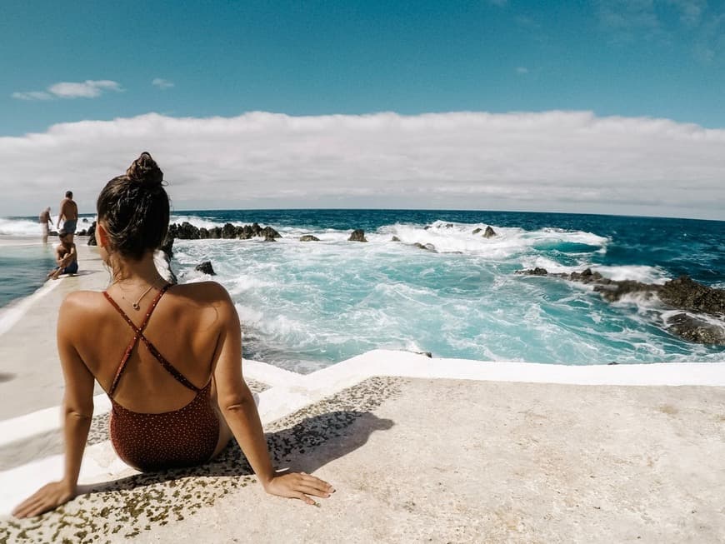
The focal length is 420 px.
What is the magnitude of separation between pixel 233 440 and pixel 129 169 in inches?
68.2

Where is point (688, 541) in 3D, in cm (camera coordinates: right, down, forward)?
(147, 122, 189)

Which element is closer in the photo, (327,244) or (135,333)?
(135,333)

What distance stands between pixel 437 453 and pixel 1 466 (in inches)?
111

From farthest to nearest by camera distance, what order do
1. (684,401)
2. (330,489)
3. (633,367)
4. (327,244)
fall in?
(327,244)
(633,367)
(684,401)
(330,489)

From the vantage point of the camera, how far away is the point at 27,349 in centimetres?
518

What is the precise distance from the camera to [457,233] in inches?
1607

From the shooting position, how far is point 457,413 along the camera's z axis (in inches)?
120

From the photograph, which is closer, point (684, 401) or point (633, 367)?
point (684, 401)

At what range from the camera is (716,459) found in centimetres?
247

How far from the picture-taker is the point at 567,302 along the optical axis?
545 inches

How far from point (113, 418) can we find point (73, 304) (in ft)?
2.36

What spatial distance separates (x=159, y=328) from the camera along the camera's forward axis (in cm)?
186

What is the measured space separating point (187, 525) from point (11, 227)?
49.9 m

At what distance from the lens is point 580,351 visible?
9.30m

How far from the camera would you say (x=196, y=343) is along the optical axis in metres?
1.93

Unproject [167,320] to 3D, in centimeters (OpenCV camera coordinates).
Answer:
(-87, 22, 186)

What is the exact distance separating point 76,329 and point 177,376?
467 mm

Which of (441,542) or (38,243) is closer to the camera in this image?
(441,542)

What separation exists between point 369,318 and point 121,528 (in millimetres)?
9045

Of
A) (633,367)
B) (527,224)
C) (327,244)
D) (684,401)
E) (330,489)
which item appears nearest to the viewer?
(330,489)

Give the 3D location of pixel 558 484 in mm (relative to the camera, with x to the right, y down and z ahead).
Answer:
(1060, 1148, 2256)

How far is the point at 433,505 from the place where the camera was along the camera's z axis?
2.10 meters
